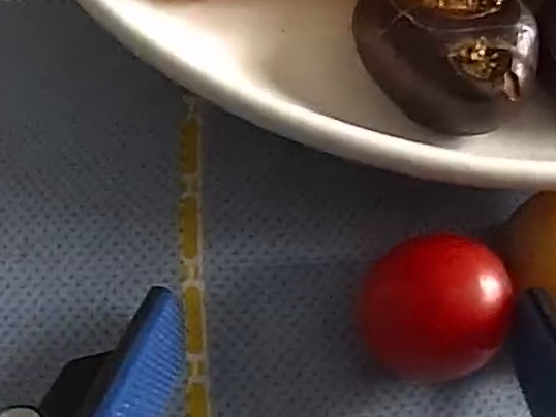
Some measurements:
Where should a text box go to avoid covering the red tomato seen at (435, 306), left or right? left
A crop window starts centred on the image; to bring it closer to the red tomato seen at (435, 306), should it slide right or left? right
